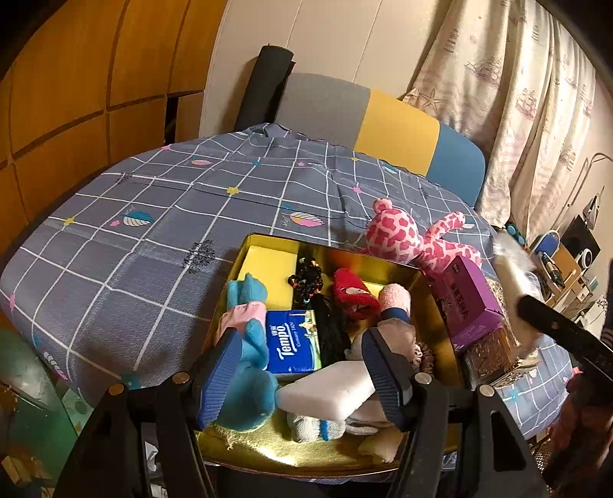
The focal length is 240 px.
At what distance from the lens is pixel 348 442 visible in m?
0.188

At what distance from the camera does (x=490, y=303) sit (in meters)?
0.218

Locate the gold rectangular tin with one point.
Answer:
(429,284)

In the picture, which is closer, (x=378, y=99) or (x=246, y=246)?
(x=246, y=246)

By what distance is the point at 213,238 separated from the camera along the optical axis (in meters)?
0.363

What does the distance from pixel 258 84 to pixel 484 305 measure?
120.8cm

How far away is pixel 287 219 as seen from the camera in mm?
447

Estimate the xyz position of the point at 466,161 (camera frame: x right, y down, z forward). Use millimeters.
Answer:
(851, -549, 902)

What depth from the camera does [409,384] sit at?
71 mm

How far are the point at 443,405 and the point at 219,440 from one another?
20.0cm

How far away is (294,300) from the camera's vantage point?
278 millimetres

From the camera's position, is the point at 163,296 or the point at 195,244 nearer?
the point at 163,296

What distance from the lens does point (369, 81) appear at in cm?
92.0

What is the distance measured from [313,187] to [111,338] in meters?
0.529

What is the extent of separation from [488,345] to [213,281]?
0.394m

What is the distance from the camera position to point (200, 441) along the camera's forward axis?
160mm

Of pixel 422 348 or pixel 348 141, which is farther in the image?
pixel 348 141

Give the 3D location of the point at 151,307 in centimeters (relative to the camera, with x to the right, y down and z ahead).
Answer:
(-18.3, 4.9, 24.4)
